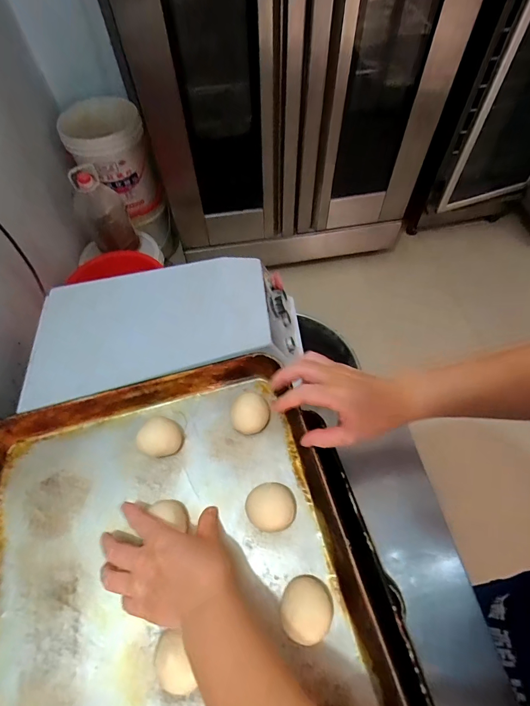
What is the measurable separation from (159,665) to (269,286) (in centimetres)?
57.8

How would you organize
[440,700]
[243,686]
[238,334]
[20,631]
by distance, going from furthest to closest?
[238,334] → [440,700] → [20,631] → [243,686]

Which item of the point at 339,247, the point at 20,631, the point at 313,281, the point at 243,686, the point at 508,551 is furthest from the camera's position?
the point at 313,281

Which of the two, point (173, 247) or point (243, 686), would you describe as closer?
point (243, 686)

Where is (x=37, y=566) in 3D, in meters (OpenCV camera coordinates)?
(-0.263, 0.247, 0.423)

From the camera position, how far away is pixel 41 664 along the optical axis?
0.38m

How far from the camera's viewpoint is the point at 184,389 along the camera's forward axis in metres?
0.52

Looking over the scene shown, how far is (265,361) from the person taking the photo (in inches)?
20.06

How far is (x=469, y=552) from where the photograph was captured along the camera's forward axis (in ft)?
4.40

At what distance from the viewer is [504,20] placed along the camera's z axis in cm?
114.7

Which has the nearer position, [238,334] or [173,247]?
[238,334]

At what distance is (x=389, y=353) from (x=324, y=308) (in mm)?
564

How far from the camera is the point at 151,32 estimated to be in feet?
3.22

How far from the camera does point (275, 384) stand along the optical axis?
415 millimetres

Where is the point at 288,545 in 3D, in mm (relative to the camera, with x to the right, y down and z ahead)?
(27, 228, 432)

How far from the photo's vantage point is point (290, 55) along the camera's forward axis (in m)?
1.40

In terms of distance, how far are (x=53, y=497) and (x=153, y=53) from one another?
1.17 meters

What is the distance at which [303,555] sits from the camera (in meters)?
0.43

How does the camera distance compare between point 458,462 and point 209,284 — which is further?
point 458,462

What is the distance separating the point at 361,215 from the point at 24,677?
168.7 centimetres

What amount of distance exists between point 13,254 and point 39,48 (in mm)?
991

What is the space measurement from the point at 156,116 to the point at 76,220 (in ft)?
1.48

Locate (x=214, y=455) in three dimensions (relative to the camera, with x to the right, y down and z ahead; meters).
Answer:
(-0.067, 0.136, 0.483)
